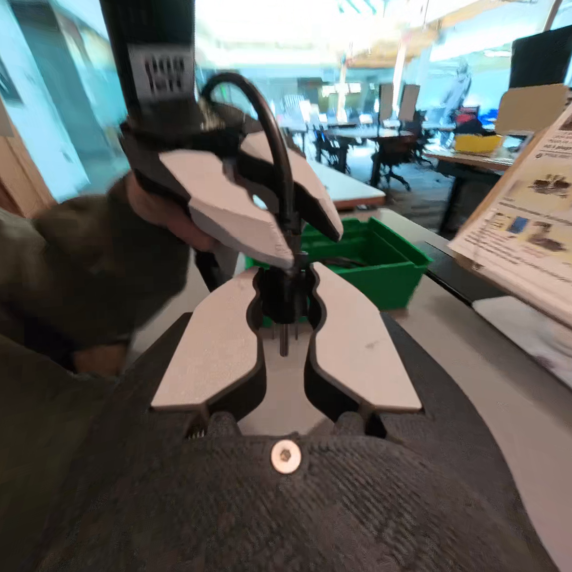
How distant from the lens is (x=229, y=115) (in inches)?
6.33

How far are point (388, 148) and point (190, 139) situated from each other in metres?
3.784

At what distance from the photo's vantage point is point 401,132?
316.1 cm

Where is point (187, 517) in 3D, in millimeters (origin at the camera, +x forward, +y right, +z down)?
(43, -17, 39)

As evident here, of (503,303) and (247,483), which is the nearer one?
(247,483)

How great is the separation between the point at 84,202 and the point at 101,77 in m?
6.380

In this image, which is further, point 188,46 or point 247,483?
point 188,46

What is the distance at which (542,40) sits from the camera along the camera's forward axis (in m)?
1.218

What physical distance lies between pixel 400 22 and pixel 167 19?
23.809 feet

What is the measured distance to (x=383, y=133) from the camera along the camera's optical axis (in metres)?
3.145

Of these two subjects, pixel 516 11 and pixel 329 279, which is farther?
pixel 516 11

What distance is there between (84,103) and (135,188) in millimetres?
5928

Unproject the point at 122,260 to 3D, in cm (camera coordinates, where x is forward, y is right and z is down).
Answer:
(23.5, -15.5, -2.4)

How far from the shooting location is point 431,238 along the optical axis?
2.277 feet

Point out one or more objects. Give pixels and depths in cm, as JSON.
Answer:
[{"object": "black plug", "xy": [283, 296], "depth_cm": 12.2}]

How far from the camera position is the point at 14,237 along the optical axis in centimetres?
25.7

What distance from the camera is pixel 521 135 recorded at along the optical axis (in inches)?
57.40

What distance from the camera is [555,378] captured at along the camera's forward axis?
1.078 feet
